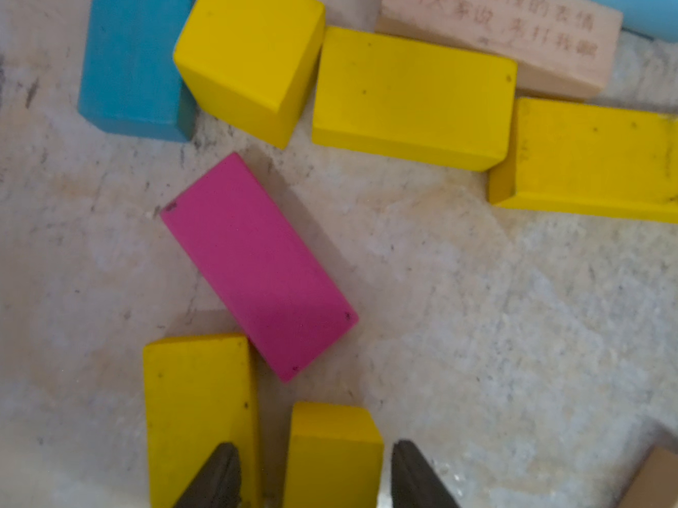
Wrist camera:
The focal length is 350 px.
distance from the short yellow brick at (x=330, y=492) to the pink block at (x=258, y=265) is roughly 59 millimeters
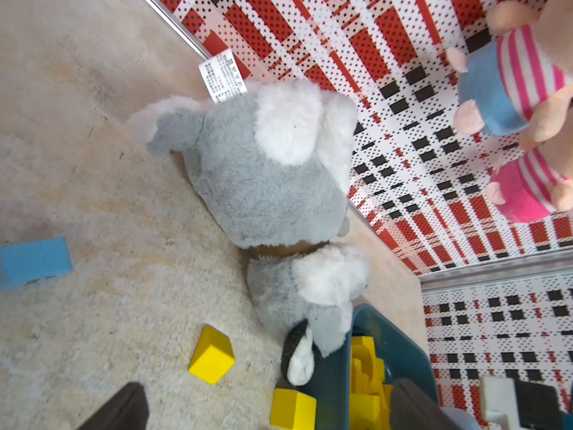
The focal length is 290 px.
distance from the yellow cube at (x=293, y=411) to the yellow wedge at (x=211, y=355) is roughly 96 millimeters
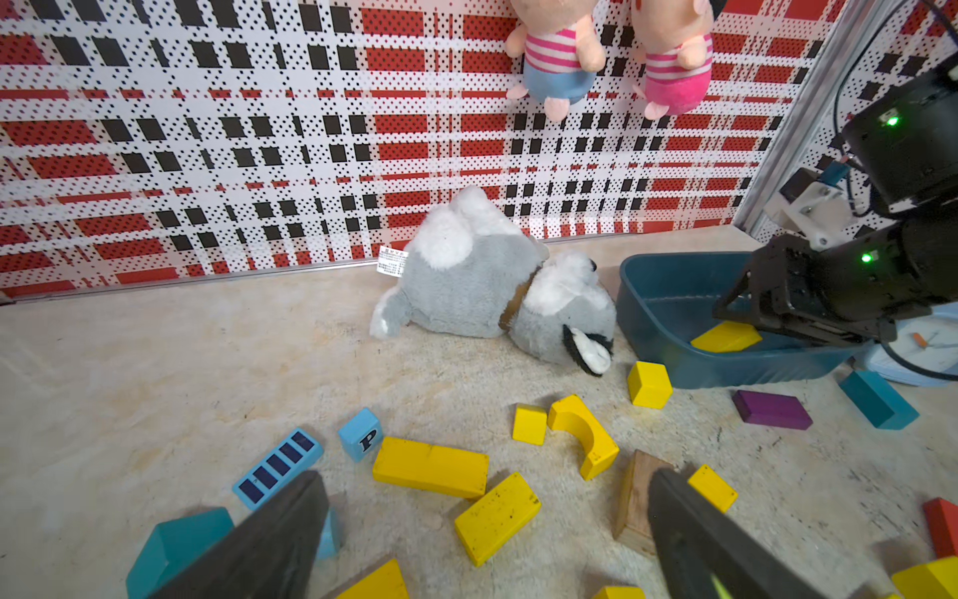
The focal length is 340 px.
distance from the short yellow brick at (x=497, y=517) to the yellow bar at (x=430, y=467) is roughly 63 millimeters
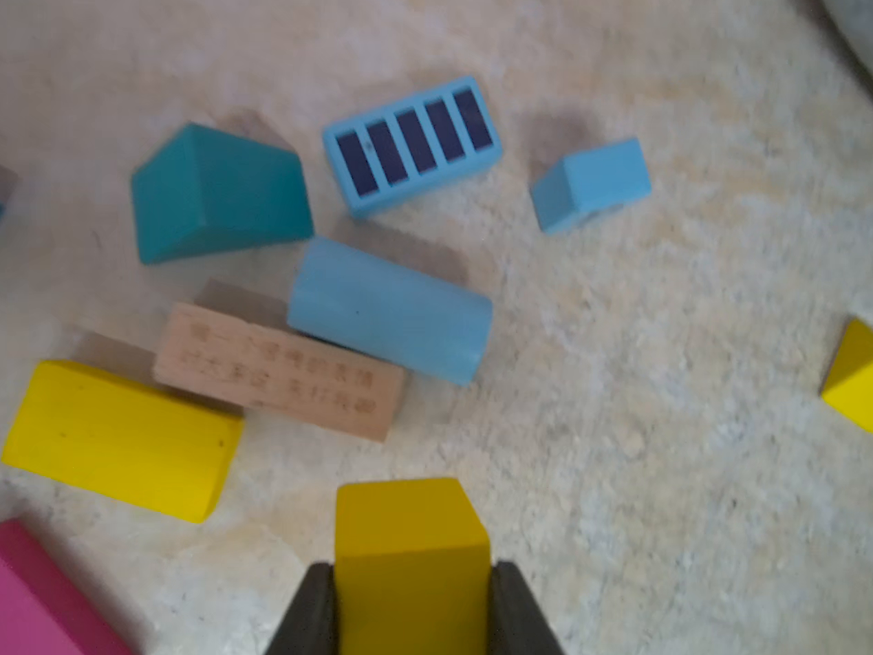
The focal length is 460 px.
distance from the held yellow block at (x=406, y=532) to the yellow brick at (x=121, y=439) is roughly 101 millimeters
